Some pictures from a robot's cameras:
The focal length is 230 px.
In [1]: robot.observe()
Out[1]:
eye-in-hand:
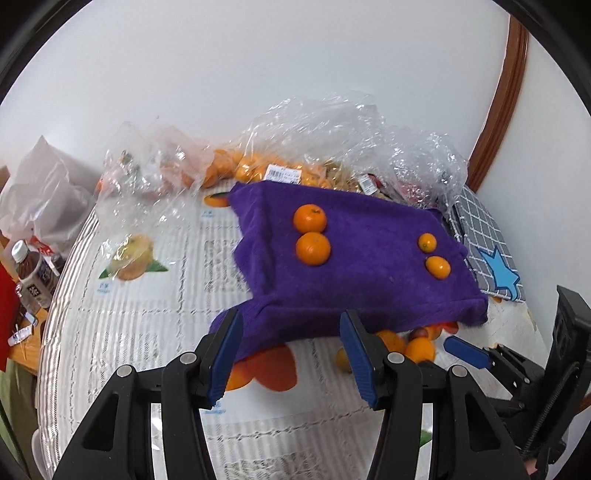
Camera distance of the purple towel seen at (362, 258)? 29.2 cm
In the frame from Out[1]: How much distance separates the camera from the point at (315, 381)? 18.0 cm
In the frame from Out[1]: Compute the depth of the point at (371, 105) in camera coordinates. 39.0 cm
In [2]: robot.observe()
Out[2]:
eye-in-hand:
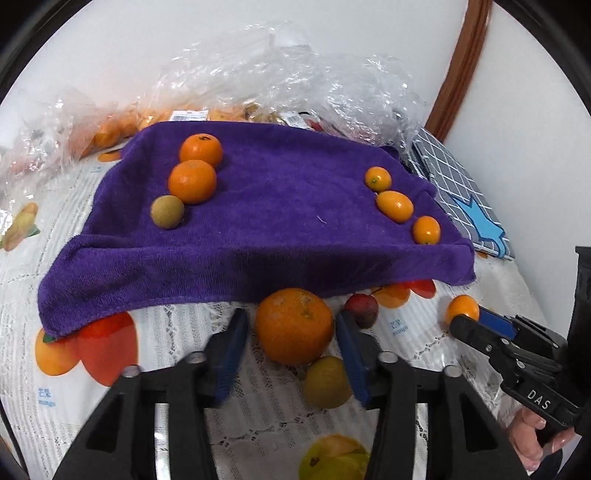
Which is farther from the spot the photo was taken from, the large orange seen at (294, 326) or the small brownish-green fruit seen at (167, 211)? the small brownish-green fruit
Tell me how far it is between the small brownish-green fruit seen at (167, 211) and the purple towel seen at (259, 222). 7.1 cm
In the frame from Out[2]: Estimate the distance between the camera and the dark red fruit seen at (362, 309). 13.3 cm
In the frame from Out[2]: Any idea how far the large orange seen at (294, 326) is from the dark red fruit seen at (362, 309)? 5.3 cm
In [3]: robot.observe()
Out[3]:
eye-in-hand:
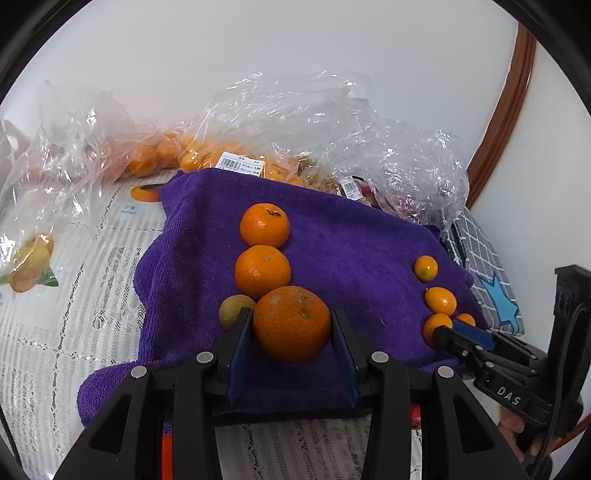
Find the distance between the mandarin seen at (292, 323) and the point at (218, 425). 7.4 cm
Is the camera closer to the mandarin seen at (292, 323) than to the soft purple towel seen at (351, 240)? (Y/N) Y
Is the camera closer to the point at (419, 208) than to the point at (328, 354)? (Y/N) N
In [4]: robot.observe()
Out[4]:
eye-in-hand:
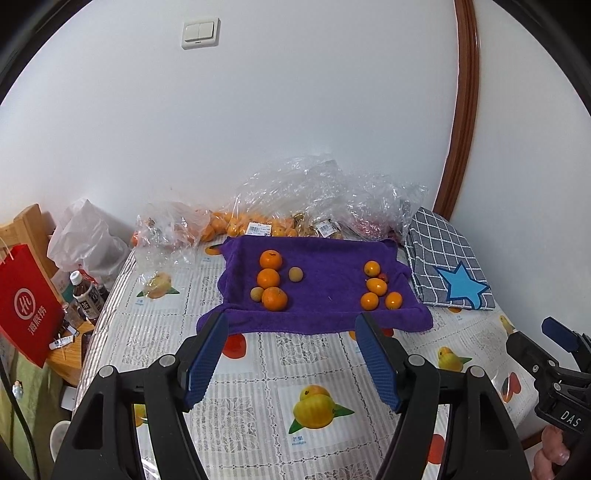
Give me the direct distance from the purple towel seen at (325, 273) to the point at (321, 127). 37.2 cm
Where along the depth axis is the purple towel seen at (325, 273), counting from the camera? 45.2 cm
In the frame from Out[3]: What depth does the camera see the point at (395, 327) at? 18.7 cm
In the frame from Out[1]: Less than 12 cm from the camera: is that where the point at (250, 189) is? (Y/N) N
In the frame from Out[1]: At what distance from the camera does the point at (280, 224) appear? 29.6 cm
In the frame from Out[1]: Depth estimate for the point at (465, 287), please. 27.9 cm
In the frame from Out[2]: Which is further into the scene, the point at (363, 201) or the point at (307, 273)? the point at (363, 201)
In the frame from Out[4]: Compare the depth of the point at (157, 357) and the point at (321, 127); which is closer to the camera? the point at (157, 357)
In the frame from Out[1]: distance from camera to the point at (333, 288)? 25.0 cm
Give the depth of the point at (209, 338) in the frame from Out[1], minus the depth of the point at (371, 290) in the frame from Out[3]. -12.3 cm
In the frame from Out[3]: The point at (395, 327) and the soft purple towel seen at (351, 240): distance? 11.7 cm
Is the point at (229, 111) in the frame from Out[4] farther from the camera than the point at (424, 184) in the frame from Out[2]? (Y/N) Y
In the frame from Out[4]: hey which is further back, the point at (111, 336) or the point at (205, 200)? the point at (205, 200)
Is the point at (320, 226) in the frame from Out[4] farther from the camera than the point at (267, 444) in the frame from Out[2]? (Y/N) Y
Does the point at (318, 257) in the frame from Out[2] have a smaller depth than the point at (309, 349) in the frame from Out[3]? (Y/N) N
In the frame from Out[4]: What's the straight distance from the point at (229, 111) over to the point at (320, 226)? 36.1 cm
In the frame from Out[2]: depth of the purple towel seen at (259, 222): 17.6 cm
